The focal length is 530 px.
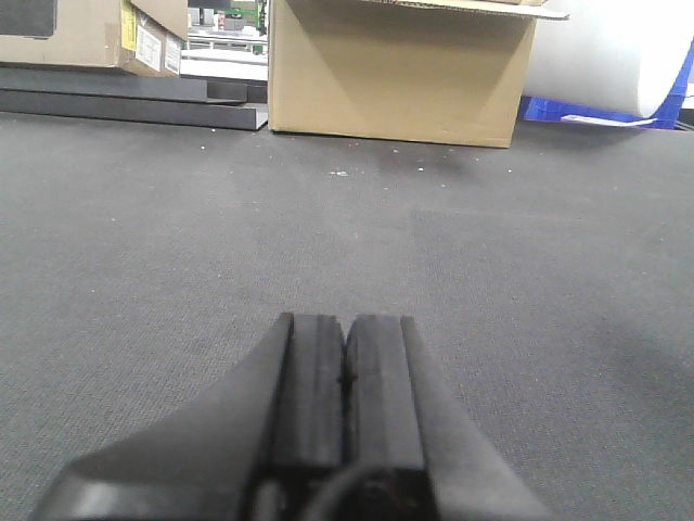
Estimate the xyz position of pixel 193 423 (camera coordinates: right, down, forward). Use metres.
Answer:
(-0.020, 0.026, 0.075)

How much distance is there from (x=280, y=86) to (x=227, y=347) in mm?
650

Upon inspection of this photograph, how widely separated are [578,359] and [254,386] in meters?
0.340

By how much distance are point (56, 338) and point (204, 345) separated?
0.095 m

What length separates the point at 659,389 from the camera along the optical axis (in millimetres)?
345

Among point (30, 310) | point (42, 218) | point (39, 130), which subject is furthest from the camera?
point (39, 130)

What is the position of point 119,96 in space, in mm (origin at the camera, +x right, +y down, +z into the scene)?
(-375, -245, 942)

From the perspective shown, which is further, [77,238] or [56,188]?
[56,188]

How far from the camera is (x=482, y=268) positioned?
0.494 metres

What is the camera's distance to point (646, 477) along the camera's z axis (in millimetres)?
275

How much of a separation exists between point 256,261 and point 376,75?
552mm

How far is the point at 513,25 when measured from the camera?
906 mm

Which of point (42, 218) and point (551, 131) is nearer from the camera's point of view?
point (42, 218)

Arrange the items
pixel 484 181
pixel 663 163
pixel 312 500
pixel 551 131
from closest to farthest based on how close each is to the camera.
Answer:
1. pixel 312 500
2. pixel 484 181
3. pixel 663 163
4. pixel 551 131

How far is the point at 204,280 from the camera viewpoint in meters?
0.436

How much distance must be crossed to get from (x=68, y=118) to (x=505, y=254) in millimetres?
795

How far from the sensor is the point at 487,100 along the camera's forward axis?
948 mm

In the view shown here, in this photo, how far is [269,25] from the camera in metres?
0.775

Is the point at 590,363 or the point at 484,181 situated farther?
the point at 484,181

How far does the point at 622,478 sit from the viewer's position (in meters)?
0.273

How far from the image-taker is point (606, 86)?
42.00 inches

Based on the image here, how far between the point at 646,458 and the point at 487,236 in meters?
0.309

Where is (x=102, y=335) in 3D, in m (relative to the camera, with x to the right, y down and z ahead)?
(-0.153, 0.066, 0.355)
